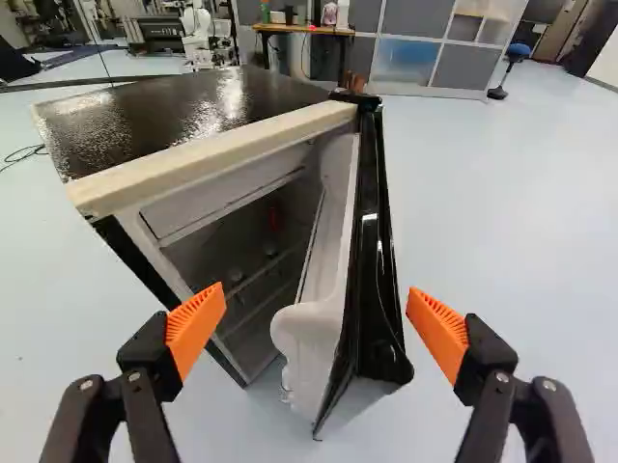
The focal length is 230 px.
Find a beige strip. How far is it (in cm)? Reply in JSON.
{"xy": [101, 193], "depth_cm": 21.6}
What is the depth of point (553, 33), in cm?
549.9
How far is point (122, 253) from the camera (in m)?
0.263
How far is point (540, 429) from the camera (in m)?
0.093
